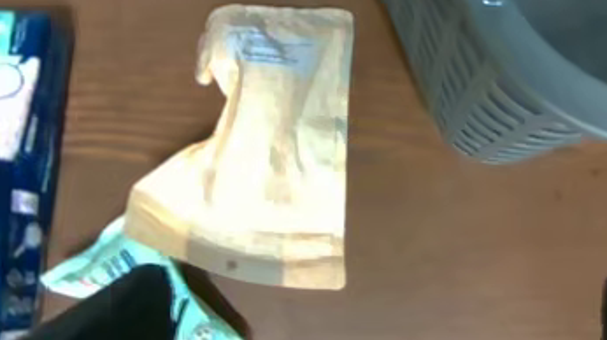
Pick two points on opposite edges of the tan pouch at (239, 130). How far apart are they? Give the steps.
Real span ≈ 21.2 cm
Endpoints: (234, 278), (244, 5)
Apparent span = √((244 − 234)² + (278 − 5)²) = 273 px
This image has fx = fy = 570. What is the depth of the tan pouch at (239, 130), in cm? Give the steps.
Distance from the camera = focal length × real span ÷ apparent span = 570 × 21.2 ÷ 273 = 44.3 cm
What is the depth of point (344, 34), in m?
0.486
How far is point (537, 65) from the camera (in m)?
0.189
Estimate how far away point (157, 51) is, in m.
0.468
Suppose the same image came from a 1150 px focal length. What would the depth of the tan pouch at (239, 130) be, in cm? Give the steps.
Distance from the camera = focal length × real span ÷ apparent span = 1150 × 21.2 ÷ 273 = 89.3 cm
